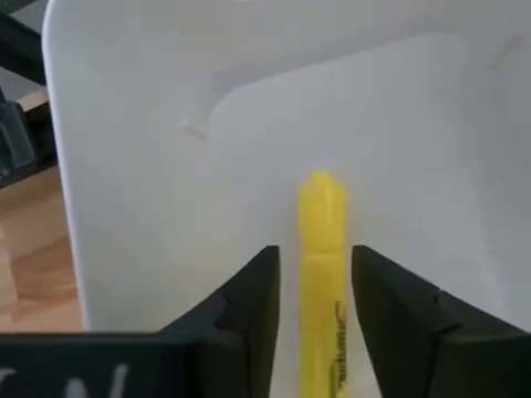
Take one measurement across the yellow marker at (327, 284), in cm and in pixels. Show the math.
Real size ~ 1.5 cm
Opposite edges: (299, 284), (344, 284)
Apparent size = 344 - 299 = 45 px
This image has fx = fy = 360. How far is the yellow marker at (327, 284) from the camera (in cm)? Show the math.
Depth = focal length * real size / apparent size = 360 * 1.5 / 45 = 12.0 cm
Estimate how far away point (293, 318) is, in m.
0.144
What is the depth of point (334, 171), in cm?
14.6
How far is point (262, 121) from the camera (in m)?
0.152
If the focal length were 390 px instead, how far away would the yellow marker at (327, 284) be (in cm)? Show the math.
Depth = focal length * real size / apparent size = 390 * 1.5 / 45 = 13.0 cm
